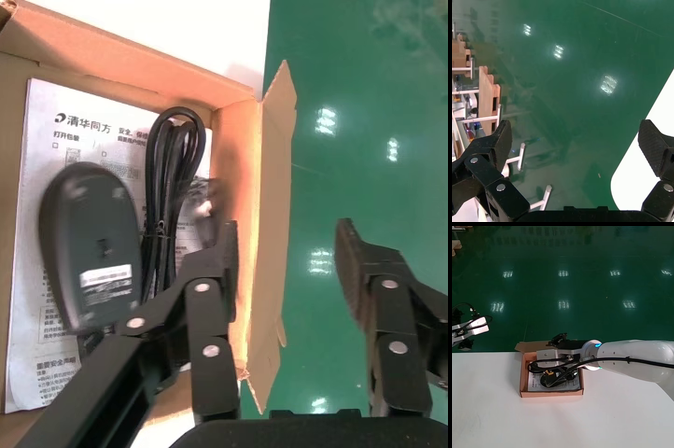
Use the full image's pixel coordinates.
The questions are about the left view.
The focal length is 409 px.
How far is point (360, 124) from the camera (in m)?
1.876
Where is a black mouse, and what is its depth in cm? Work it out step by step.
Location: (90, 241)
Edges: (74, 164), (107, 326)
Size in pixels = √((107 - 74)² + (326 - 164)²) = 165 px
Actual size ≈ 11.0 cm
Depth = focal length · actual size / size in pixels = 409 · 11.0 / 165 = 27.3 cm
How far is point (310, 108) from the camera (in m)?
1.635
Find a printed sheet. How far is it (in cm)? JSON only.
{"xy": [51, 122], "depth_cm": 26.6}
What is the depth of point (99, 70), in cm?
27.6
